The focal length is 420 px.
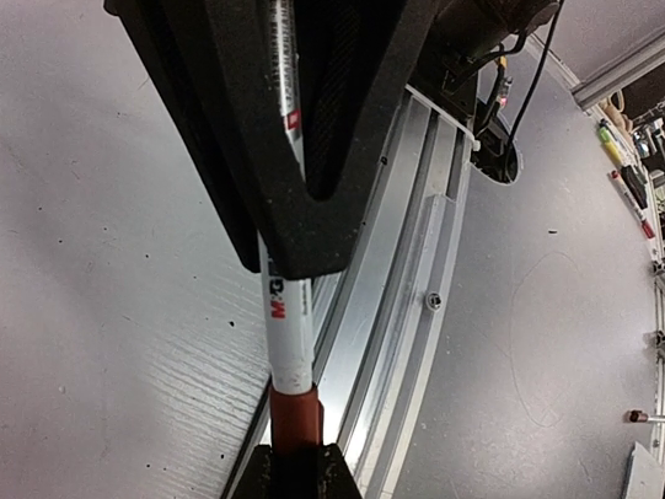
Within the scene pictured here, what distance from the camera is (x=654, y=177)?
115.5 centimetres

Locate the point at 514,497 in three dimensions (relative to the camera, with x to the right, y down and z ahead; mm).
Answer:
(139, 183, 256)

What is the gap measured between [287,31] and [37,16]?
254 millimetres

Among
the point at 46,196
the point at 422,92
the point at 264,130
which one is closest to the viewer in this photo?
the point at 264,130

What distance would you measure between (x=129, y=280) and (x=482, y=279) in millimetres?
239

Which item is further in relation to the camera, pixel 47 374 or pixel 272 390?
pixel 47 374

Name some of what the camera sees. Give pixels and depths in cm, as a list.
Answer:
- marker (288, 328): 8.3 cm
- red cap (296, 417): 8.5 cm

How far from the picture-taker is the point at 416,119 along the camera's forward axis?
12.77 inches

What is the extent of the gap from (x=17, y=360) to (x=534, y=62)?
0.64 meters

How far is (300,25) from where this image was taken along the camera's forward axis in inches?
3.56

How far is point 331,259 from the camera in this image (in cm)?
8.1

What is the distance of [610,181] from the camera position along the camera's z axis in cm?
51.3

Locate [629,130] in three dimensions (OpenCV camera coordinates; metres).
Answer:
(0.963, -0.373, 1.079)

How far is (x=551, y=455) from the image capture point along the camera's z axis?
11.33 inches

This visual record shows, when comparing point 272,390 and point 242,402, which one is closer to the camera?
point 272,390

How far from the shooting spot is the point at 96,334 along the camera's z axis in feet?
0.58

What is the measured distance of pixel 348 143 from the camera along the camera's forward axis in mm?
79

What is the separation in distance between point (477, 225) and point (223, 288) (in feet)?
0.67
